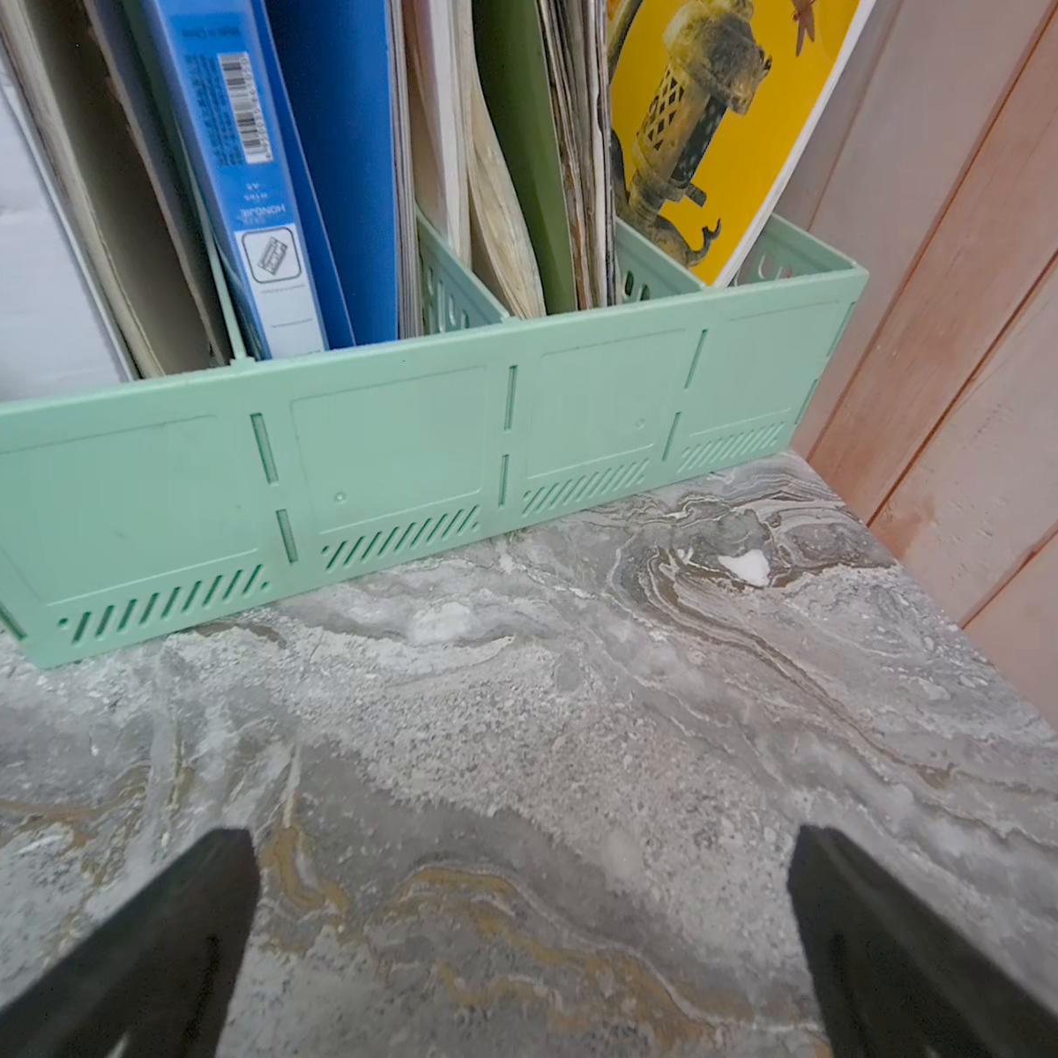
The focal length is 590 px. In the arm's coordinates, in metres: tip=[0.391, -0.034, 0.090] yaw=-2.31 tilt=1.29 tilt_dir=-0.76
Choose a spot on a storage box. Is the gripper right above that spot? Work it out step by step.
Storage box: pixel (135, 509)
Spot straight below the gripper: (510, 985)
Offset right in the picture ≈ -0.113 m
Offset up in the picture ≈ 0.091 m
Picture right, in the arm's axes = (cos(yaw), sin(yaw)) = (cos(-2.31), sin(-2.31)) = (-0.674, -0.739)
Picture up, in the arm's axes = (-sin(yaw), cos(yaw)) = (0.739, -0.674)
Move = offset right * picture right + offset up * picture up = -0.113 * (-0.674, -0.739) + 0.091 * (0.739, -0.674) = (0.143, 0.022) m
Goal = tip + move = (0.391, -0.034) + (0.143, 0.022) = (0.534, -0.012) m
Length of the move = sqrt(0.143^2 + 0.022^2) = 0.145 m
Lined up (within 0.02 m)? 0.145 >= 0.02, so no
